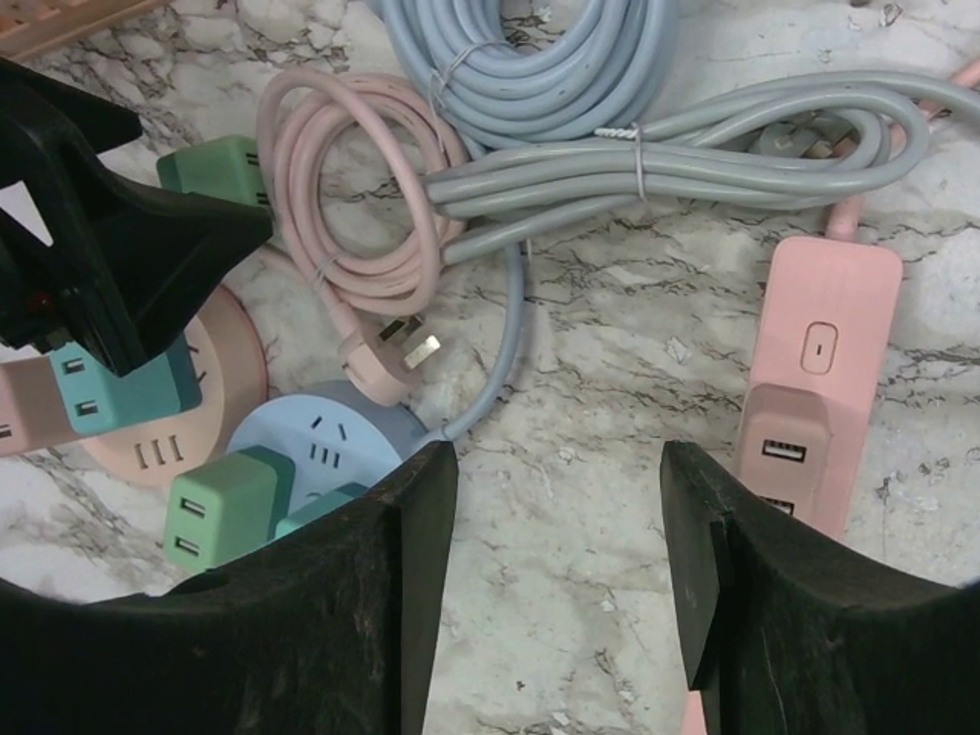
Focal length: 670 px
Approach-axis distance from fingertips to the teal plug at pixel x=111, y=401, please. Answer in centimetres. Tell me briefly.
8.4 centimeters.
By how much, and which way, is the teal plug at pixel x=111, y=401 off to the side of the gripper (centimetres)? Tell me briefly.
Probably 18.9 centimeters left.
